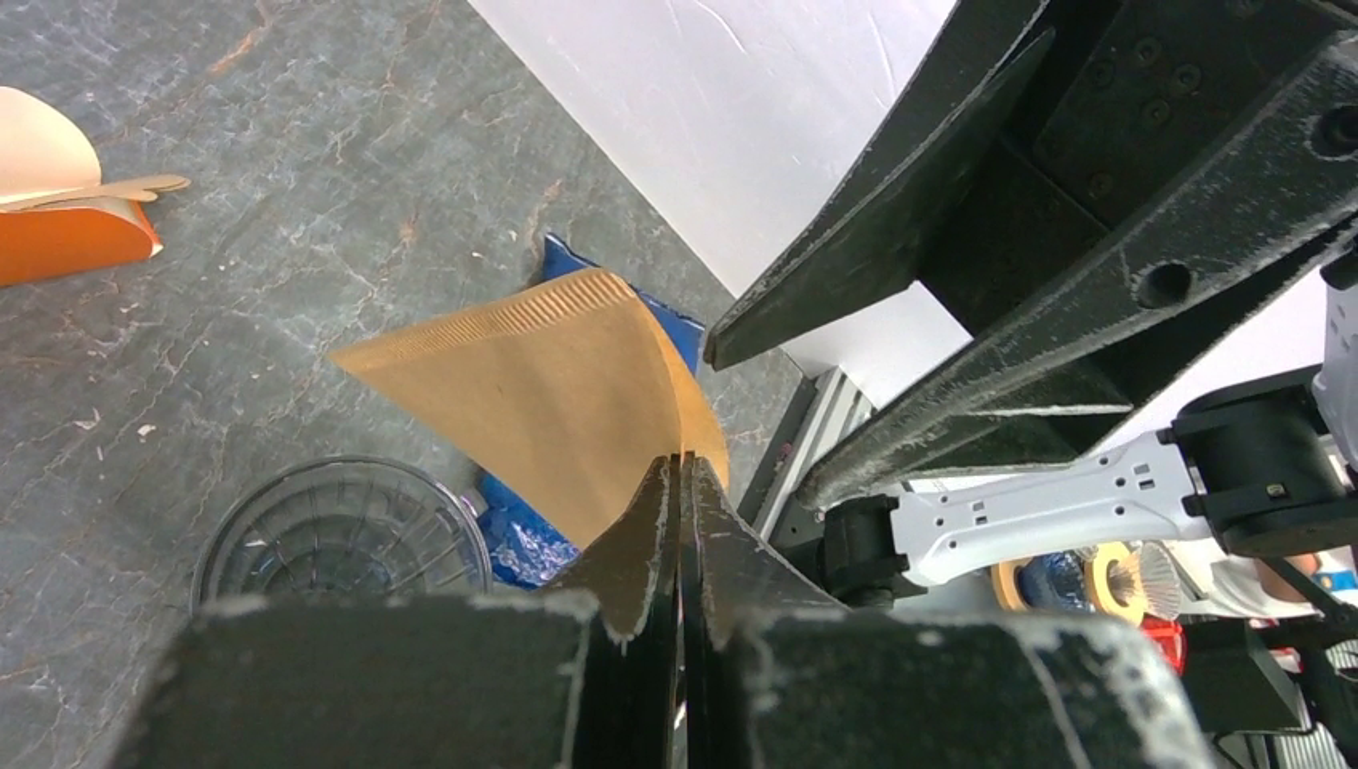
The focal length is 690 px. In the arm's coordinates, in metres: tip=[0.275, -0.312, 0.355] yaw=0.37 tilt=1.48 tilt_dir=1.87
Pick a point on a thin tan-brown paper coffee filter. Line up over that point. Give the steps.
Thin tan-brown paper coffee filter: pixel (545, 377)
Spot straight below the gripper: (314, 694)
Error right in the image ≈ -0.024 m (measured in the arm's xy plane; from this camera angle, the point appears right of the landing spot)
Error up in the image ≈ 0.026 m
Image right, in the arm's axes = (cos(yaw), sin(yaw)) = (cos(0.37), sin(0.37)) = (0.932, 0.362)
Image up, in the arm's axes = (-sin(yaw), cos(yaw)) = (-0.362, 0.932)
Move = error right × image right + error up × image up = -0.024 × (0.932, 0.362) + 0.026 × (-0.362, 0.932) = (-0.032, 0.016) m
Target = tip + move = (0.275, -0.312) + (-0.032, 0.016) = (0.243, -0.296) m
Length of the move = √((-0.032)² + 0.016²) = 0.036 m
Lined up already (within 0.02 m)? 0.036 ≥ 0.02, so no
